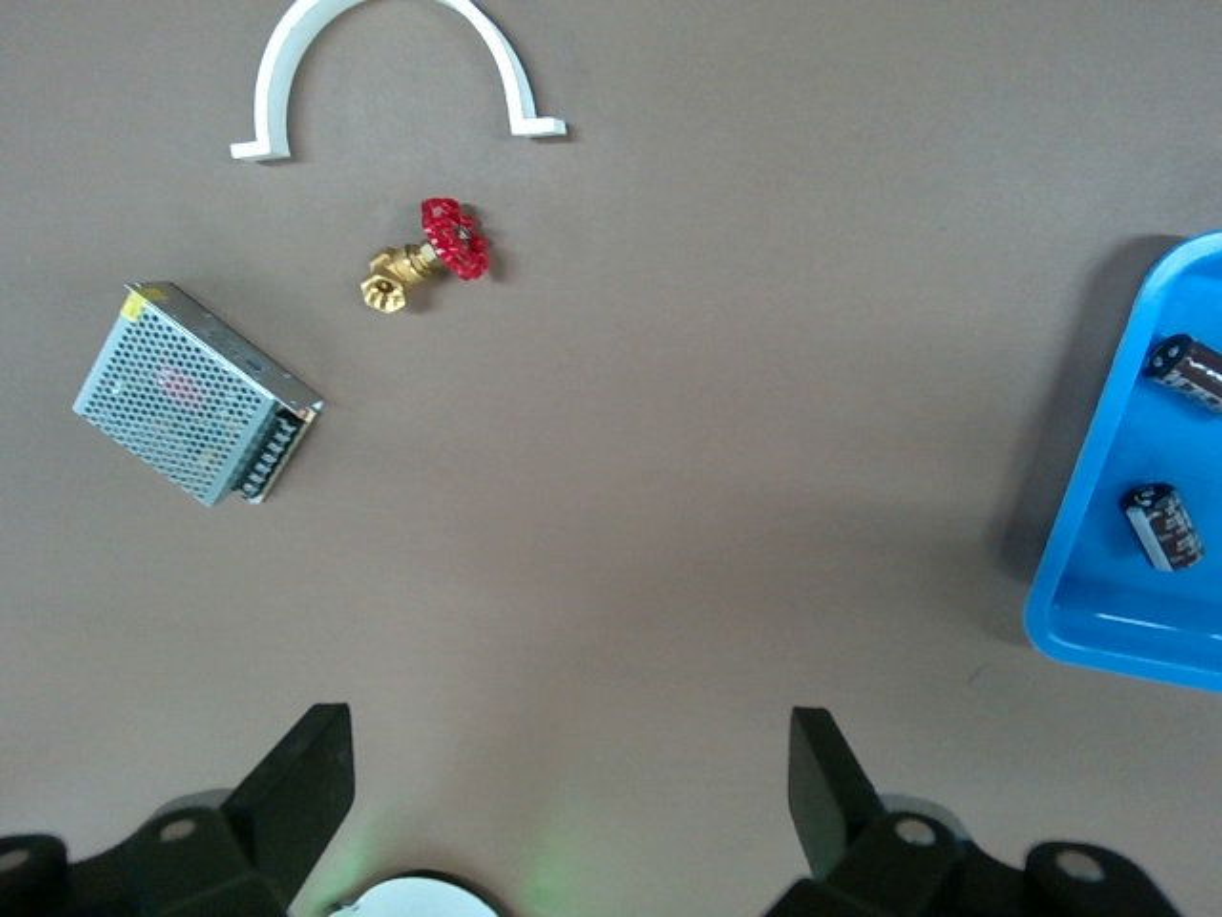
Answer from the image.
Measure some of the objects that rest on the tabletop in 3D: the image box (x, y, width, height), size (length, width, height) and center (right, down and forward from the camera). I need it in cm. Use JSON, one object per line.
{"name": "brass valve", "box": [361, 199, 128, 114], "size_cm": [7.7, 4.7, 4.7], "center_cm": [-11.3, -12.1, 44.5]}
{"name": "metal power supply", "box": [74, 283, 251, 223], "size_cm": [13.0, 10.6, 3.7], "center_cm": [-27.1, -3.8, 49.5]}

